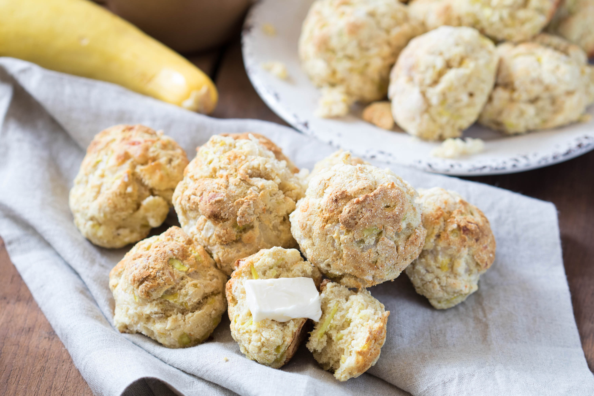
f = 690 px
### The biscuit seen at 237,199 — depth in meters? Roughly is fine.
Close to 0.30 m.

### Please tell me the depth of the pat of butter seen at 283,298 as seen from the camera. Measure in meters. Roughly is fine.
Maybe 0.28 m.

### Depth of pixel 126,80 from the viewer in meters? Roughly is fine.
About 0.45 m from the camera.

